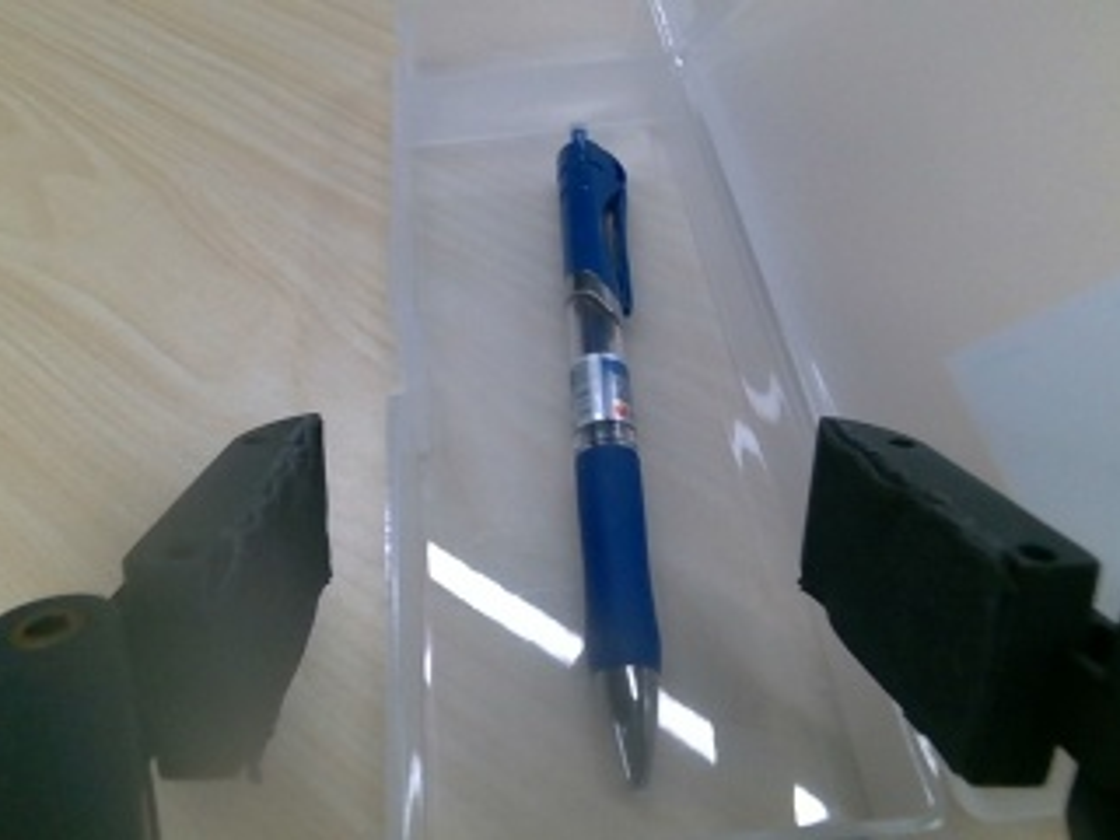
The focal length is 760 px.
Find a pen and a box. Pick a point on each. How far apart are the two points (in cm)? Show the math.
Pen: pixel (621, 638), depth ≈ 12.0 cm
Box: pixel (936, 215), depth ≈ 18.0 cm
Difference in the image plane ≈ 11.9 cm
Depth difference = 18.0 − 12.0 = 6.0 cm
Total distance = √(difference in the image plane² + depth difference²) = √(11.9² + 6.0²) = 13.3 cm
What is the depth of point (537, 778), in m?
0.118
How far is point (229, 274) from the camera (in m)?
0.184
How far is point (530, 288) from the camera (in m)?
0.174
